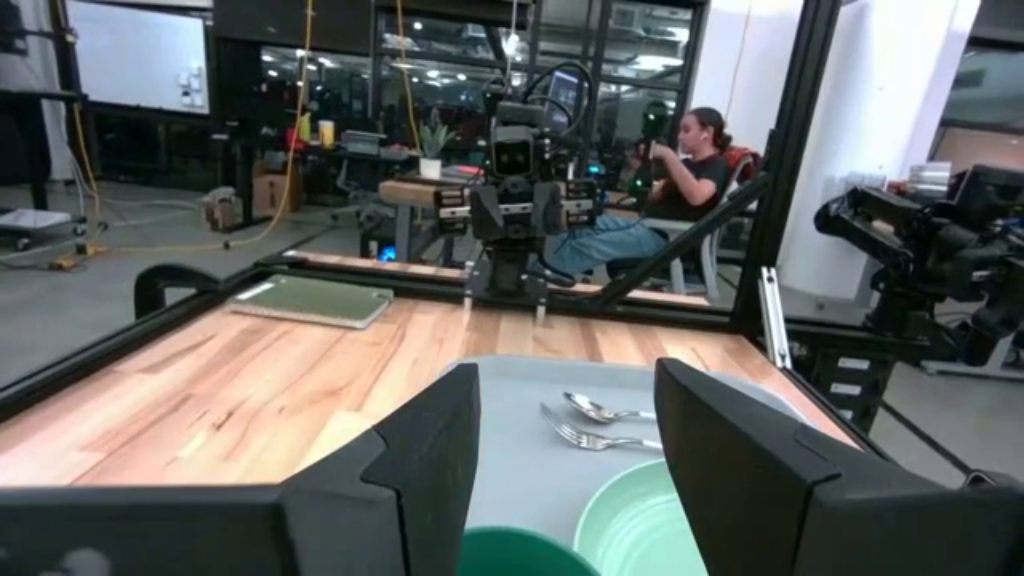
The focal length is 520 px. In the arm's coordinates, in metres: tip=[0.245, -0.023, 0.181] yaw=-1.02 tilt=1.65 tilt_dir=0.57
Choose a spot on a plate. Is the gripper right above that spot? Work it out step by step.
Plate: pixel (634, 541)
Where the gripper would land: below the image
Gap right in the image ≈ 0.085 m
Gap up in the image ≈ 0.169 m
Image right, in the arm's axes = (cos(yaw), sin(yaw)) = (cos(-1.02), sin(-1.02)) = (0.523, -0.852)
Image up, in the arm's axes = (-sin(yaw), cos(yaw)) = (0.852, 0.523)
Move = gap right · image right + gap up · image up = 0.085 · (0.523, -0.852) + 0.169 · (0.852, 0.523) = (0.188, 0.016) m
Goal = tip + move = (0.245, -0.023) + (0.188, 0.016) = (0.433, -0.007) m
Length of the move = √(0.188² + 0.016²) = 0.189 m
Lined up (within 0.02 m)? 0.189 ≥ 0.02, so no
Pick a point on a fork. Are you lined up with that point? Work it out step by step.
Fork: pixel (588, 440)
Where the gripper would land: below the image
Gap right in the image ≈ 0.073 m
Gap up in the image ≈ 0.301 m
Image right, in the arm's axes = (cos(yaw), sin(yaw)) = (cos(-1.02), sin(-1.02)) = (0.523, -0.852)
Image up, in the arm's axes = (-sin(yaw), cos(yaw)) = (0.852, 0.523)
Move = gap right · image right + gap up · image up = 0.073 · (0.523, -0.852) + 0.301 · (0.852, 0.523) = (0.295, 0.095) m
Goal = tip + move = (0.245, -0.023) + (0.295, 0.095) = (0.540, 0.072) m
Length of the move = √(0.295² + 0.095²) = 0.310 m
Lined up (within 0.02 m)? 0.310 ≥ 0.02, so no
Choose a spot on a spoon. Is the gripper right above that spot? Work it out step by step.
Spoon: pixel (581, 402)
Where the gripper would land: below the image
Gap right in the image ≈ 0.072 m
Gap up in the image ≈ 0.357 m
Image right, in the arm's axes = (cos(yaw), sin(yaw)) = (cos(-1.02), sin(-1.02)) = (0.523, -0.852)
Image up, in the arm's axes = (-sin(yaw), cos(yaw)) = (0.852, 0.523)
Move = gap right · image right + gap up · image up = 0.072 · (0.523, -0.852) + 0.357 · (0.852, 0.523) = (0.342, 0.125) m
Goal = tip + move = (0.245, -0.023) + (0.342, 0.125) = (0.587, 0.102) m
Length of the move = √(0.342² + 0.125²) = 0.364 m
Lined up (within 0.02 m)? 0.364 ≥ 0.02, so no
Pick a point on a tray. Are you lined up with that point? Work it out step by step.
Tray: pixel (541, 477)
Where the gripper would land: below the image
Gap right in the image ≈ 0.031 m
Gap up in the image ≈ 0.245 m
Image right, in the arm's axes = (cos(yaw), sin(yaw)) = (cos(-1.02), sin(-1.02)) = (0.523, -0.852)
Image up, in the arm's axes = (-sin(yaw), cos(yaw)) = (0.852, 0.523)
Move = gap right · image right + gap up · image up = 0.031 · (0.523, -0.852) + 0.245 · (0.852, 0.523) = (0.225, 0.102) m
Goal = tip + move = (0.245, -0.023) + (0.225, 0.102) = (0.470, 0.079) m
Length of the move = √(0.225² + 0.102²) = 0.247 m
Lined up (within 0.02 m)? 0.247 ≥ 0.02, so no
